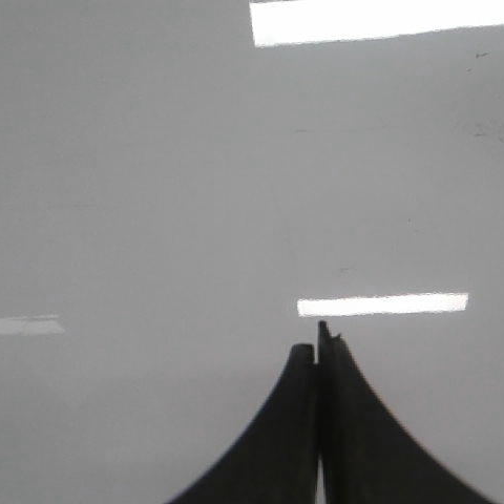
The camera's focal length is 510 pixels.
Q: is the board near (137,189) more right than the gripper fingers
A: no
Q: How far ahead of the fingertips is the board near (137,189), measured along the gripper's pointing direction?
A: 9.5 in
